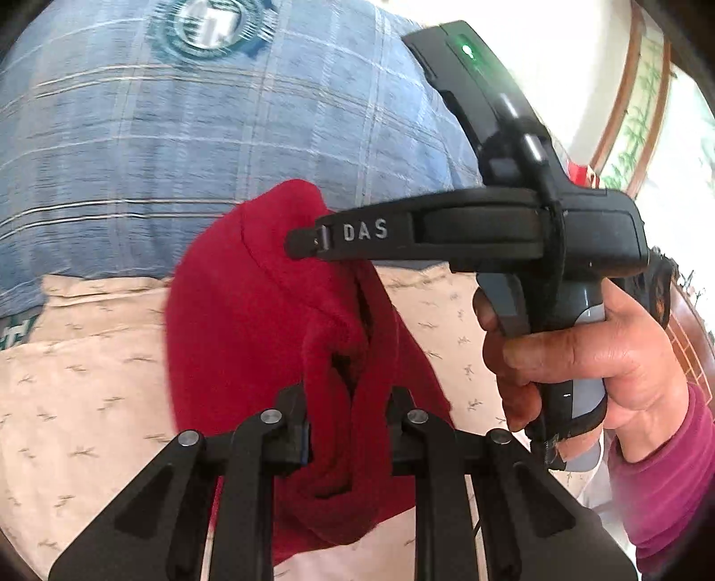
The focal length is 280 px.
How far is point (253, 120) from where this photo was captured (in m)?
0.253

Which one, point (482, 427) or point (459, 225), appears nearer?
point (459, 225)

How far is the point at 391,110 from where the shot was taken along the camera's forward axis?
32.1 cm

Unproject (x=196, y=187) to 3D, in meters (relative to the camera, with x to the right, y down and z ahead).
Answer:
(-0.158, -0.112, 0.249)

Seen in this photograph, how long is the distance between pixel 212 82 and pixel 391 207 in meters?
0.291

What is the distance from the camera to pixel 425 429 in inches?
2.86

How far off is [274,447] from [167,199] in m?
0.274

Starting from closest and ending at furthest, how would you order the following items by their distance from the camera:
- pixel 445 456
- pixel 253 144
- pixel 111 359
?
pixel 445 456 → pixel 111 359 → pixel 253 144

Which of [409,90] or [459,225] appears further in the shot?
[409,90]

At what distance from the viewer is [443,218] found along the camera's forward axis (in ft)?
0.217

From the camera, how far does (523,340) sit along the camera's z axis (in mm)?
86

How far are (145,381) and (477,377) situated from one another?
34.3 cm

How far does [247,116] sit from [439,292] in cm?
36.7

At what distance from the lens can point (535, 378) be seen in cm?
8.4

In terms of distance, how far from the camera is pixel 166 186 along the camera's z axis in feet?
0.753

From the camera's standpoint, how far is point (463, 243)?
64mm

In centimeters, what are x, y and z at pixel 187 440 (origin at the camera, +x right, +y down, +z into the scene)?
(-4.7, 4.5, 6.4)
